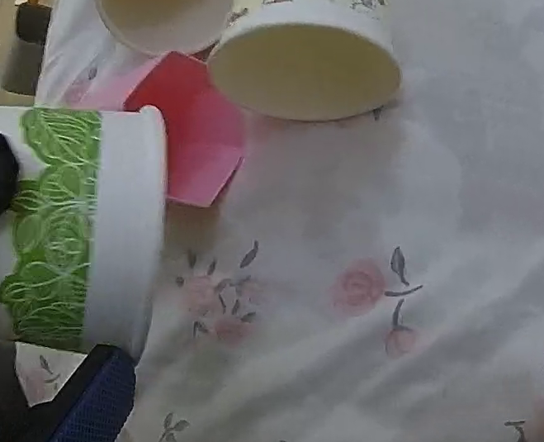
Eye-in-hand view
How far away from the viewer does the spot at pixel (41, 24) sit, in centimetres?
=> 134.1 cm
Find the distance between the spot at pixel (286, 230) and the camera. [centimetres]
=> 21.2 cm
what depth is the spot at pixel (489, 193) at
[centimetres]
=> 15.9 cm
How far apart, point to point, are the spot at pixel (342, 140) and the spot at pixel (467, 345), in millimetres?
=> 95 mm
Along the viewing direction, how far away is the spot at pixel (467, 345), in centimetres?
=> 15.4 cm
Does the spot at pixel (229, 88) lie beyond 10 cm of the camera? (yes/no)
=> yes
